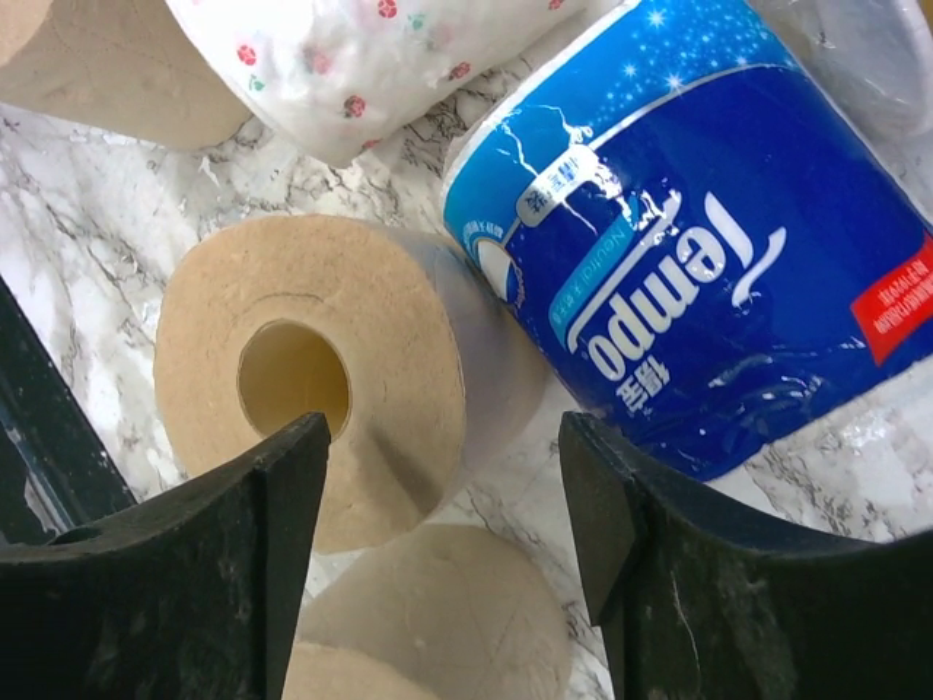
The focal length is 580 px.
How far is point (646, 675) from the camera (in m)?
0.09
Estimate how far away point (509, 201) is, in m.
0.15
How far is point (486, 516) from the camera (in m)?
0.27
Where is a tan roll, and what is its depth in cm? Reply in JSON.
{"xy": [108, 64], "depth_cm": 21.1}
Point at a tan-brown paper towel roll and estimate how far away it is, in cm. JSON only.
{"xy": [357, 321], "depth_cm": 16.2}
